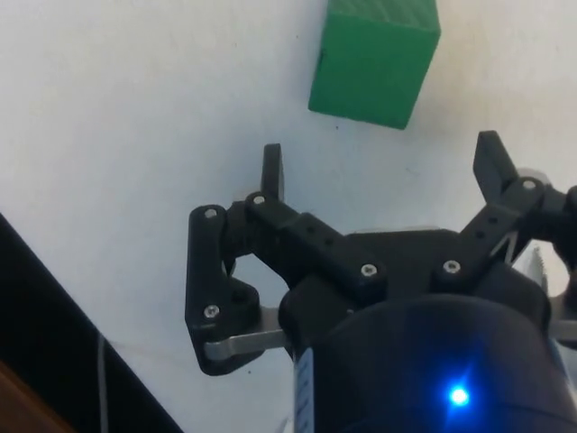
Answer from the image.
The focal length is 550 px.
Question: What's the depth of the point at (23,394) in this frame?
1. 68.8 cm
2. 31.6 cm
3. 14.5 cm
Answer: 1

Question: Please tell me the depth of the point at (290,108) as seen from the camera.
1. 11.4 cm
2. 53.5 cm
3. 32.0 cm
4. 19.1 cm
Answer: 3

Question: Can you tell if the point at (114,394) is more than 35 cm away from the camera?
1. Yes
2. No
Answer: 1

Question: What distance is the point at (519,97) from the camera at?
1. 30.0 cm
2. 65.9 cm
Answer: 1

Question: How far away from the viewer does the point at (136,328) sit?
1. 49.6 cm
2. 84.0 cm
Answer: 1

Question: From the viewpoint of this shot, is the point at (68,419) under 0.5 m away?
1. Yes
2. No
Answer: 2

